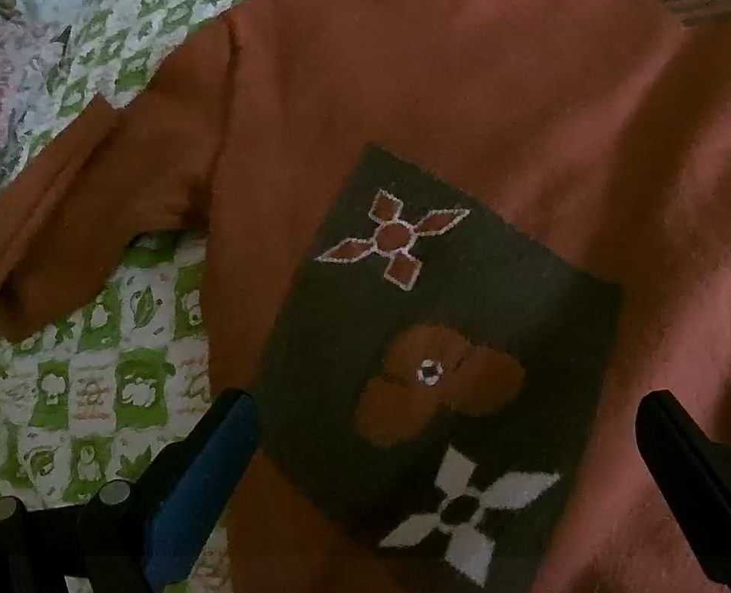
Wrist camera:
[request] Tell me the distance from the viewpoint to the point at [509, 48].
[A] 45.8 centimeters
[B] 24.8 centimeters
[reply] B
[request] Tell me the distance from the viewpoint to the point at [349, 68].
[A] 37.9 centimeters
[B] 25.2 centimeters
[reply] B
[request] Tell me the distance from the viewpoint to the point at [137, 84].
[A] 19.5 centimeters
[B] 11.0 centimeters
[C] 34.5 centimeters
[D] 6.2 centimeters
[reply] C
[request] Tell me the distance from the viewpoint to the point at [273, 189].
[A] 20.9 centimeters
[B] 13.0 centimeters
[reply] A
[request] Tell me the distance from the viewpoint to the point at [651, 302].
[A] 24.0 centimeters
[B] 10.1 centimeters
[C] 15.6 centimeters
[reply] C
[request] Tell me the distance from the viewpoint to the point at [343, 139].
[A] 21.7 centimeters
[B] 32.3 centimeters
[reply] A
